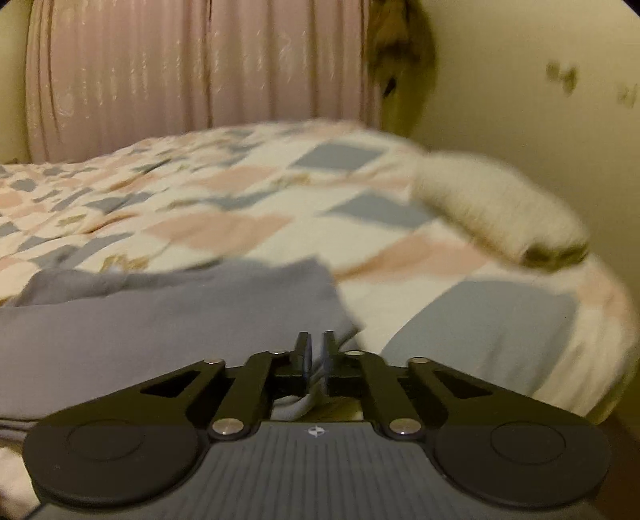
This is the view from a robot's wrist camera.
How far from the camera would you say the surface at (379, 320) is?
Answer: 0.215 m
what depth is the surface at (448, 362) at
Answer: 0.173 m
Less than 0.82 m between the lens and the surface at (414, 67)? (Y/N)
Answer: N
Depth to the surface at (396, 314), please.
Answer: 0.219 m
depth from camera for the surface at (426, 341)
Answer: 0.190 m
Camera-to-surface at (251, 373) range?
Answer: 0.083 m
